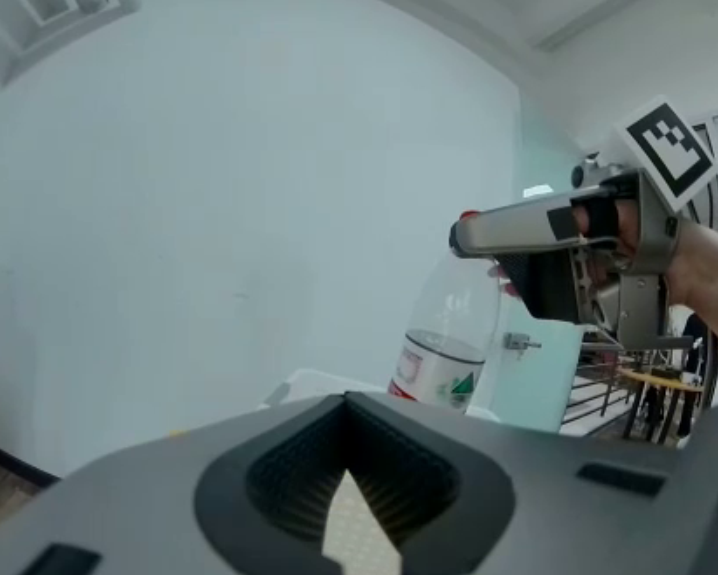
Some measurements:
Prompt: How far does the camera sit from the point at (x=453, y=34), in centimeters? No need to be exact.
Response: Looks like 118 cm.

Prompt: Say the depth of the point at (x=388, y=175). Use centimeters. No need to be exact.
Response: Estimated at 94 cm.

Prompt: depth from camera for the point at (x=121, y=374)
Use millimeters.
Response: Maybe 655 mm.

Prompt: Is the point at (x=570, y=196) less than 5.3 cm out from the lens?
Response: no

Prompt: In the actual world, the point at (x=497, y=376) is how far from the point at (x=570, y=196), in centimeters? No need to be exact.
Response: Somewhere around 125 cm.

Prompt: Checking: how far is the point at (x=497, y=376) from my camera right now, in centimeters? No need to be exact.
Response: I'd say 116 cm.

